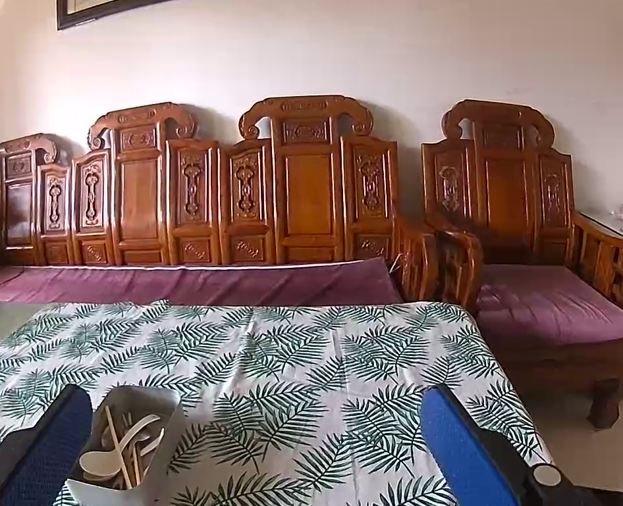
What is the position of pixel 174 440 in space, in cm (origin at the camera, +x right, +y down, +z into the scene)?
(-18.9, 26.7, 50.8)

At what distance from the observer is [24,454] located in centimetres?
6.5

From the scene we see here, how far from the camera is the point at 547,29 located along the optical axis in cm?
139.3

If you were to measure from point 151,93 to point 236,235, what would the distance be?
2.406ft

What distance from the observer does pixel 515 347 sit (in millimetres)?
1012

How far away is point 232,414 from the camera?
59.6cm

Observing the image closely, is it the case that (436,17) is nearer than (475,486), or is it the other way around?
(475,486)

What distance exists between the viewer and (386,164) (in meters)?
1.553

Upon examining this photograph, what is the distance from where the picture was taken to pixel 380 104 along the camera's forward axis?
5.097ft

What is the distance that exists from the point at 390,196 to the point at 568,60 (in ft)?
3.640

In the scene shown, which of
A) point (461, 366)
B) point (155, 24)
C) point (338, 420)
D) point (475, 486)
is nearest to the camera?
point (475, 486)

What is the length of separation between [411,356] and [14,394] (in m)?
0.775

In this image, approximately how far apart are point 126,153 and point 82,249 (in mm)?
483

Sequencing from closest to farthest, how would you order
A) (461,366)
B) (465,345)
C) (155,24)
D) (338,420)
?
(338,420), (461,366), (465,345), (155,24)

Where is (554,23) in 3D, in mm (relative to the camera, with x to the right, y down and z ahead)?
(1142, -1042, 1380)

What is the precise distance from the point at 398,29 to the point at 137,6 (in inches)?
44.08

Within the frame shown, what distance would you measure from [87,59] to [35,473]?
1983 millimetres

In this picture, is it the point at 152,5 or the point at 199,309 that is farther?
the point at 152,5

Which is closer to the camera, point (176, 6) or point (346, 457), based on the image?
point (346, 457)

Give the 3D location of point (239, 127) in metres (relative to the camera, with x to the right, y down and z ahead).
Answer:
(-0.281, -0.509, 1.570)

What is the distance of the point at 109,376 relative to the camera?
26.52 inches

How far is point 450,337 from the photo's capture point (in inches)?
32.04

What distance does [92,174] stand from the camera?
1.615 meters
